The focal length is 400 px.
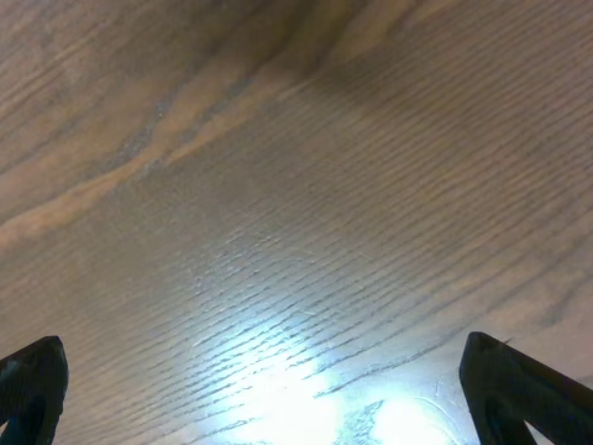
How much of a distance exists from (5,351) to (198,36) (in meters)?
0.23

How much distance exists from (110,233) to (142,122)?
0.07 m

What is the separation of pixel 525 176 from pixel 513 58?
0.06 meters

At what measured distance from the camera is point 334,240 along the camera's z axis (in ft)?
0.75

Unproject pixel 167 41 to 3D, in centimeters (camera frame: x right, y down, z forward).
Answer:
(-7.3, -10.3, 22.0)

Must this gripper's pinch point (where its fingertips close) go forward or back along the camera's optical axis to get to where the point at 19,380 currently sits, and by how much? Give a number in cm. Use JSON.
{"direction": "back", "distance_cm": 1.9}

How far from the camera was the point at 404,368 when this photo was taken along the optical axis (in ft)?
0.78

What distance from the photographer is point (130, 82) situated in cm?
22.3

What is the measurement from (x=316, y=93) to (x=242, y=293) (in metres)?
0.12

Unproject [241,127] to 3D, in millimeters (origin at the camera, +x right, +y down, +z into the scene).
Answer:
(-31, -53, 224)

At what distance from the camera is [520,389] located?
76 millimetres

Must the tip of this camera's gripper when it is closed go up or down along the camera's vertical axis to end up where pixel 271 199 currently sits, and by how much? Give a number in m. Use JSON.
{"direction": "up", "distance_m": 0.047}

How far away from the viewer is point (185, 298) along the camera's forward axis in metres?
0.24

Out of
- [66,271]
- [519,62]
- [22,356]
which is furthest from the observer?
[66,271]

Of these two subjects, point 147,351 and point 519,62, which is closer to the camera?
point 519,62

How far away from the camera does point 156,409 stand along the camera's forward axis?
24.5cm

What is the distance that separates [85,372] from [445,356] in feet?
0.72

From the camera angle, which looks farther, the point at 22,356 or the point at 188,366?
the point at 188,366

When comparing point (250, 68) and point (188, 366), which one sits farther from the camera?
point (188, 366)

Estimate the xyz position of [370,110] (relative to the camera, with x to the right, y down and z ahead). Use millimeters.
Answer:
(39, -61, 221)

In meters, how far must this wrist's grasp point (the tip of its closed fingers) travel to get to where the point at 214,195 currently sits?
0.15

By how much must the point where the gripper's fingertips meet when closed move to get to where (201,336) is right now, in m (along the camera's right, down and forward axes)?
(-0.049, 0.035, 0.144)

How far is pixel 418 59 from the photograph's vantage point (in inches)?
8.55

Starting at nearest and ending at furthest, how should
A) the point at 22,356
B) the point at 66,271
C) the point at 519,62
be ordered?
the point at 22,356 < the point at 519,62 < the point at 66,271

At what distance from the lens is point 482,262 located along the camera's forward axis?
22.8 centimetres

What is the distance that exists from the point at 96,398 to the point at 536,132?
300mm

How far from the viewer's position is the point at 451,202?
0.23 m
